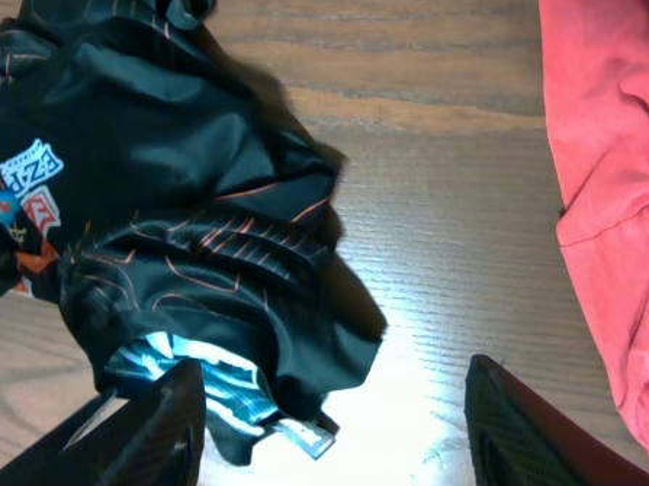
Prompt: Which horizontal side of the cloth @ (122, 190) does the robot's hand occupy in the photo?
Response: right

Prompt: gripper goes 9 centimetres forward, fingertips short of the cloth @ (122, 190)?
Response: yes

